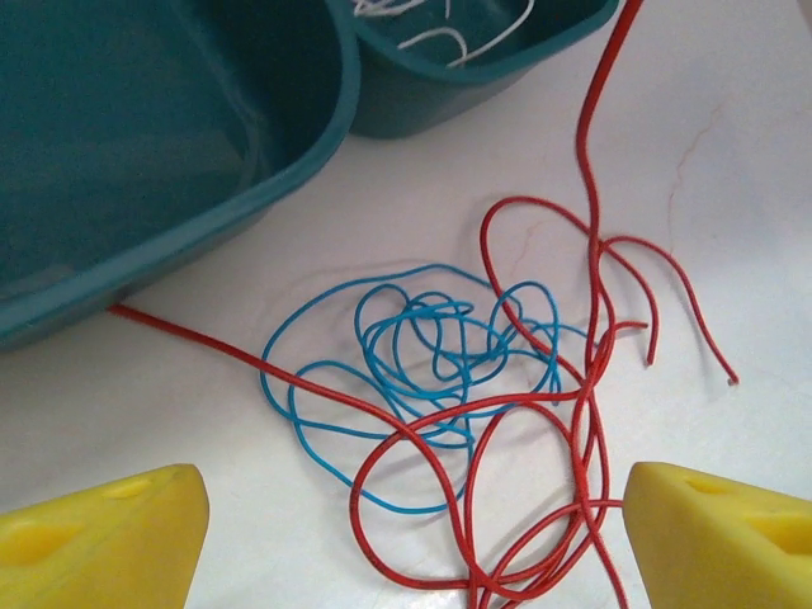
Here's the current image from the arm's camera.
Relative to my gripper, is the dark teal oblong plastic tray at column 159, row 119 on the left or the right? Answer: left
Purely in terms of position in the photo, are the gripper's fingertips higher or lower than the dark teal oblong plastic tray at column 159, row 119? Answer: lower
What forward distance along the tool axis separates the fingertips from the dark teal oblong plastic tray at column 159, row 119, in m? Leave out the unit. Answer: 0.120
